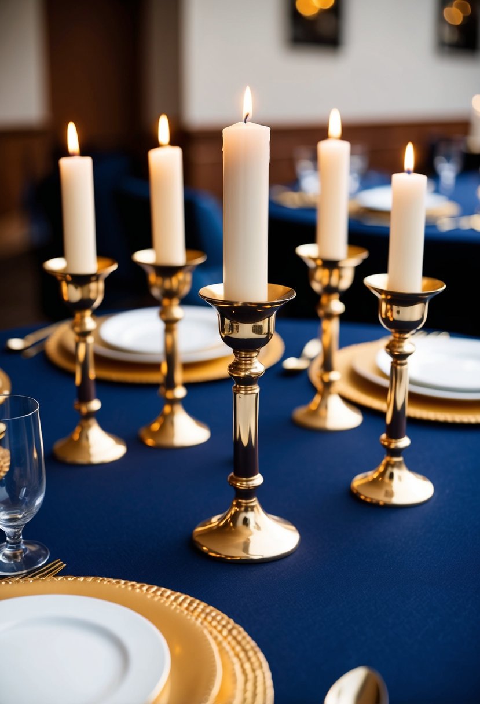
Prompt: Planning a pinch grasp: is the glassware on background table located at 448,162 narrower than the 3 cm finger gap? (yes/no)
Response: No

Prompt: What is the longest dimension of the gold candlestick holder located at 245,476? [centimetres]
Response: 26

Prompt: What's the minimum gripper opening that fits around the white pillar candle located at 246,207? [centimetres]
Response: 4

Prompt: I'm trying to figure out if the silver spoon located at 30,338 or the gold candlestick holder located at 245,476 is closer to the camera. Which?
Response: gold candlestick holder

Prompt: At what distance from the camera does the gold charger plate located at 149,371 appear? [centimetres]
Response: 165

